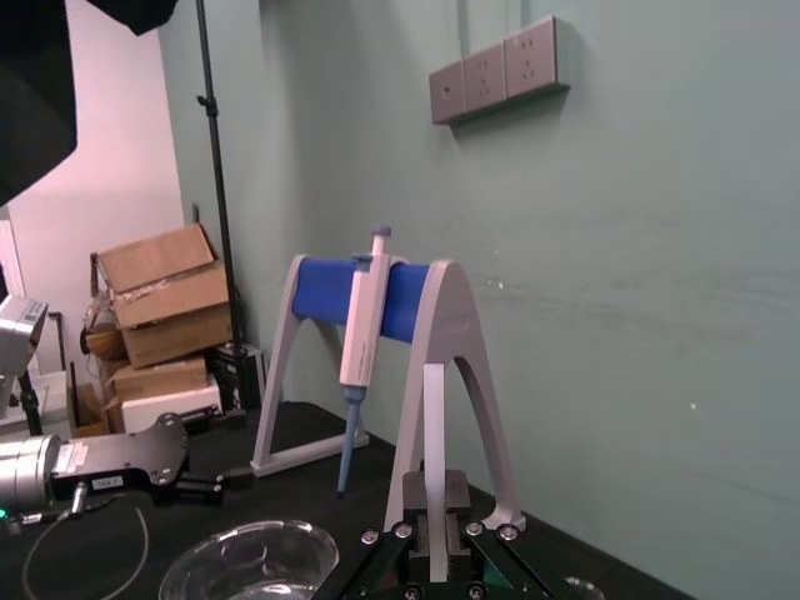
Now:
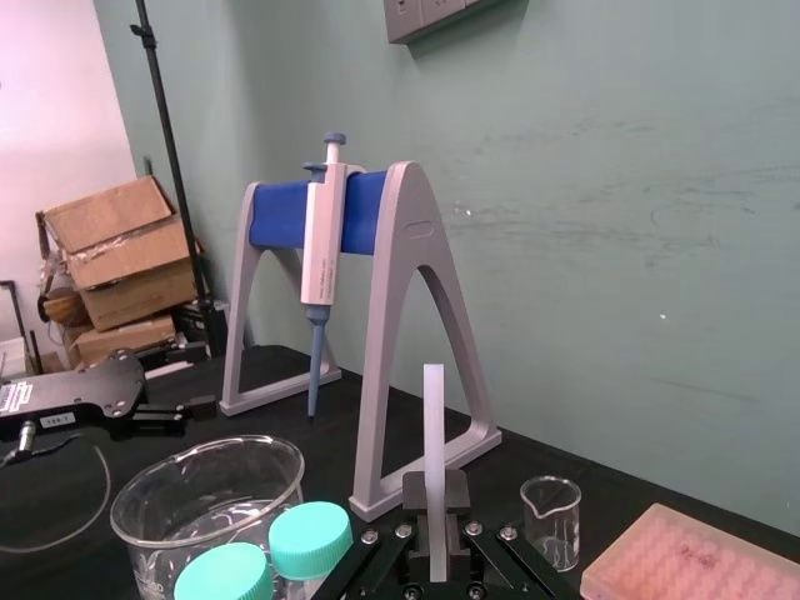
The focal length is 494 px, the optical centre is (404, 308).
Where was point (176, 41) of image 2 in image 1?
[234, 104]
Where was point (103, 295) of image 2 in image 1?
[143, 334]
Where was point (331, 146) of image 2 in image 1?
[377, 238]
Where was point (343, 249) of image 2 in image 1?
[382, 333]
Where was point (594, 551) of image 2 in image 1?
out of view
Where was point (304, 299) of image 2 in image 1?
[343, 379]
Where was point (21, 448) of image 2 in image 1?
[74, 509]
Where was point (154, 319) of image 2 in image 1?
[187, 359]
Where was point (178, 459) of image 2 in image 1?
[219, 539]
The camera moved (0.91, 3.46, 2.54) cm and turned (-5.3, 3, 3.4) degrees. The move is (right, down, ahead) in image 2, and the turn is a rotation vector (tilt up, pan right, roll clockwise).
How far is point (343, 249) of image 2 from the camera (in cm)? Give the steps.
In image 1: (382, 333)
Lens distortion: small
With the camera's turn undone = (382, 333) rotated by (5.3, -3, -3.4) degrees = (356, 289)
Disparity in y = 289 - 249 = 40 px
Pixels from centre = 289 - 308 = -19 px
Depth = (focal length × move down - pixels from centre × move ahead) / disparity = (494 × 3.46 - (-19) × 2.54) / 40 = (1709.24 - (-48.26)) / 40 = 1757.5 / 40 = 43.9 cm
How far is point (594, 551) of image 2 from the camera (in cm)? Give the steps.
In image 1: out of view, so can't triangulate
Estimated depth ≈ 33.8 cm
